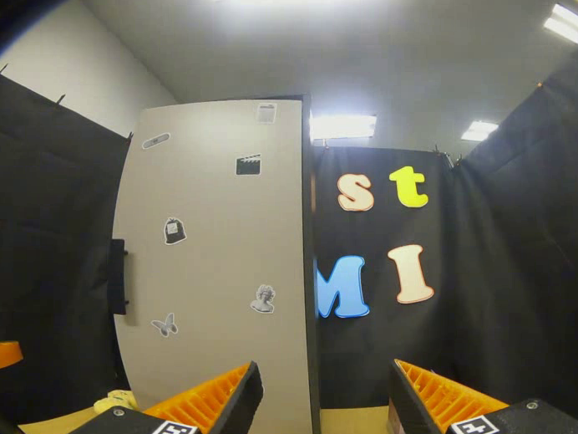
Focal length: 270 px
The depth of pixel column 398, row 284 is 0.98 m.
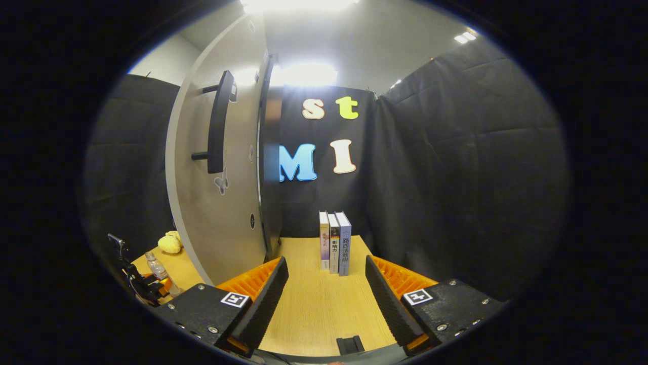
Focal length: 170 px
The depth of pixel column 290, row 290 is 0.46 m.
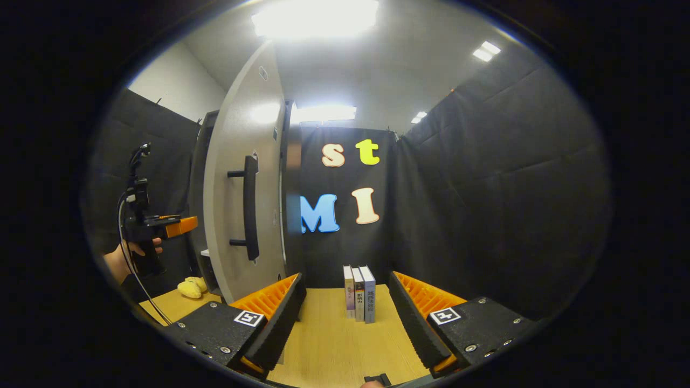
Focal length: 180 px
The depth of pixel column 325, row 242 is 1.08 m.
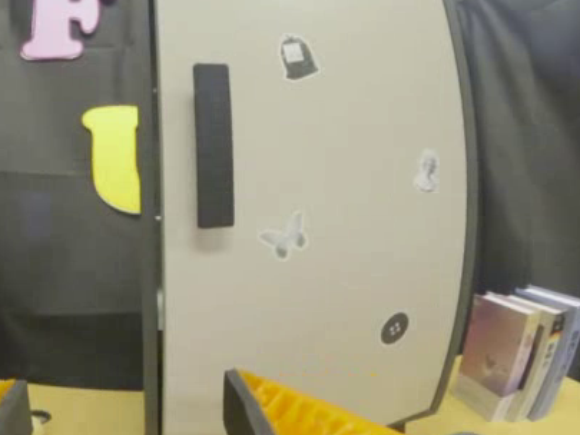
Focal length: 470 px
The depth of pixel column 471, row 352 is 0.75 m.
